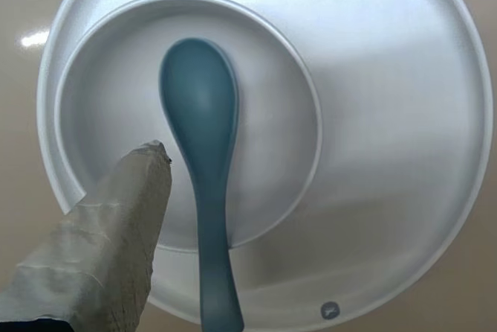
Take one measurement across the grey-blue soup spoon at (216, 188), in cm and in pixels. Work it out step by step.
Physical size ≈ 14.5 cm
Opposite edges: (189, 38), (242, 331)
Size in pixels = sqrt((242 - 189)^2 + (331 - 38)^2) = 298 px
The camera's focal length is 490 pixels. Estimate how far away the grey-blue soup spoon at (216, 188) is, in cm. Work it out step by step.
Depth = focal length * physical size / size in pixels = 490 * 14.5 / 298 = 23.8 cm
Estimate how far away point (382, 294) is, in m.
0.304
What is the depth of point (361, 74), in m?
0.275
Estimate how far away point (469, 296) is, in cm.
32.5
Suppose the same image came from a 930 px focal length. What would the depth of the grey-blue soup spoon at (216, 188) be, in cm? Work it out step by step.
Depth = focal length * physical size / size in pixels = 930 * 14.5 / 298 = 45.3 cm
